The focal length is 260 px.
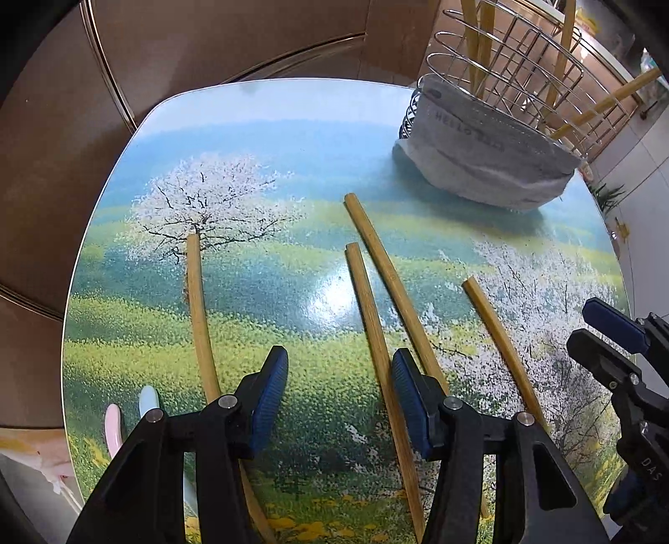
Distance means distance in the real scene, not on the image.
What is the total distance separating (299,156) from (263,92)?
0.384 feet

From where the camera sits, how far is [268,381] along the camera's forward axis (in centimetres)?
9.1

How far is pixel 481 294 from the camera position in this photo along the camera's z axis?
0.465 ft

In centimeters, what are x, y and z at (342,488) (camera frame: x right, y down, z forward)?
(0.2, 10.6, 10.4)

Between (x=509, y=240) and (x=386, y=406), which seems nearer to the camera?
(x=386, y=406)

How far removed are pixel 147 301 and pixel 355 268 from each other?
5.06 inches

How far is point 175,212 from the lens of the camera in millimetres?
146

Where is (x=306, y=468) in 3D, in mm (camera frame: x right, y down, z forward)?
(-17, 93, 107)

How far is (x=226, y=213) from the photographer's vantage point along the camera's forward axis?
0.149 meters

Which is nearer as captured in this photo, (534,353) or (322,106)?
(534,353)

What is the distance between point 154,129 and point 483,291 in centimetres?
32.6

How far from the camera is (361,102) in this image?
20.4cm

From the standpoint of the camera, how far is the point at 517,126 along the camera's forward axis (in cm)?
9.9

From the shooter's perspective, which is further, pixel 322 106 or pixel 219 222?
pixel 322 106

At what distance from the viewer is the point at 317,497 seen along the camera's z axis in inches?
3.98

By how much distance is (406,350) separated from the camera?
11.3 centimetres

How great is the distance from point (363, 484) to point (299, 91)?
0.320 metres

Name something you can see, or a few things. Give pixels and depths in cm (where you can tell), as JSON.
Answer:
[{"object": "pink spoon", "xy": [112, 423]}, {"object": "landscape-print table", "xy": [293, 168], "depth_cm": 16.6}, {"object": "pale blue spoon", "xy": [149, 398], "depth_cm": 10.1}]
